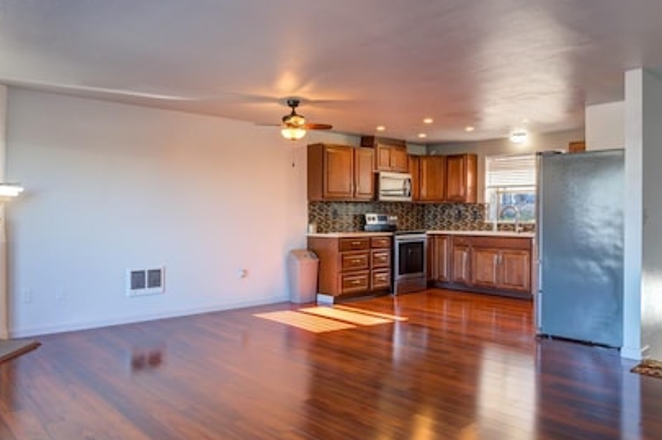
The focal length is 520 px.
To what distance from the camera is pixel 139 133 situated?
5.56 metres

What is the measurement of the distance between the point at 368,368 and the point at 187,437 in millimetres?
1686

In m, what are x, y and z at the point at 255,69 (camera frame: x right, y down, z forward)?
(-0.61, -1.20, 4.13)

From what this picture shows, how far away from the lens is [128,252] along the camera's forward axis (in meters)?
5.49

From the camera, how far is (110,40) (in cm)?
339

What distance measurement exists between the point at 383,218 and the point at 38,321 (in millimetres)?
5086

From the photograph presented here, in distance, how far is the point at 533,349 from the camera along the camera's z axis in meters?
4.79

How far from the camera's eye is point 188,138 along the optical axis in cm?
600

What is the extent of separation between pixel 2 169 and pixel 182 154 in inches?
74.6

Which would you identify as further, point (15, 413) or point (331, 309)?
point (331, 309)

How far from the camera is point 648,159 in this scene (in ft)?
14.9

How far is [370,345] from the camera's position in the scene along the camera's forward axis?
4.75 metres

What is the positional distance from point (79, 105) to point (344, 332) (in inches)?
139

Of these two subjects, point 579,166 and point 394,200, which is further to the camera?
point 394,200

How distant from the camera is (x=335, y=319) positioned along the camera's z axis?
595 centimetres

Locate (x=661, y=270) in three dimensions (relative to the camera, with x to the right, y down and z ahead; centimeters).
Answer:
(291, 45, 486)

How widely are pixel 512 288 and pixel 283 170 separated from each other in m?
3.68

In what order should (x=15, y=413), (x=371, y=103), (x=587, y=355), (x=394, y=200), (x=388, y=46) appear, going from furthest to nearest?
(x=394, y=200)
(x=371, y=103)
(x=587, y=355)
(x=388, y=46)
(x=15, y=413)

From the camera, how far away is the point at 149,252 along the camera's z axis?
566 cm

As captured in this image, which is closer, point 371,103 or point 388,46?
point 388,46

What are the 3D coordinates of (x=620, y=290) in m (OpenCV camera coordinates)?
(2.49, 0.61, 4.72)

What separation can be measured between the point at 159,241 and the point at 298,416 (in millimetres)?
3330

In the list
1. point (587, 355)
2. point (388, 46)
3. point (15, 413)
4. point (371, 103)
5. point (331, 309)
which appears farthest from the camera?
point (331, 309)
